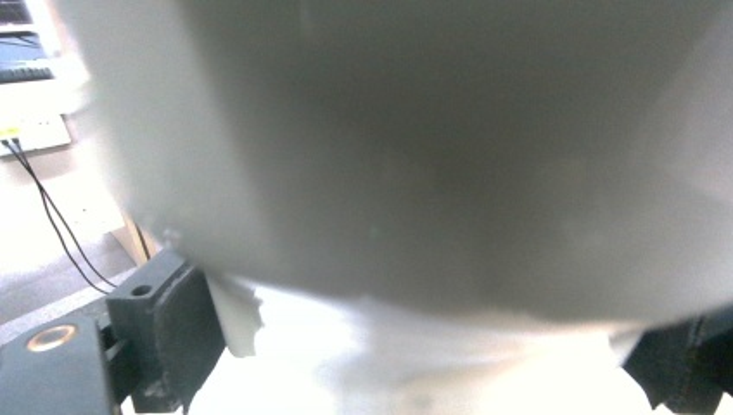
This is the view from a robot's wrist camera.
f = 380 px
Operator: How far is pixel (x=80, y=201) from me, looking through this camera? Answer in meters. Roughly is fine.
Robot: about 1.23 m
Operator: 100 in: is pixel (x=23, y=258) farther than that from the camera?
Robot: no
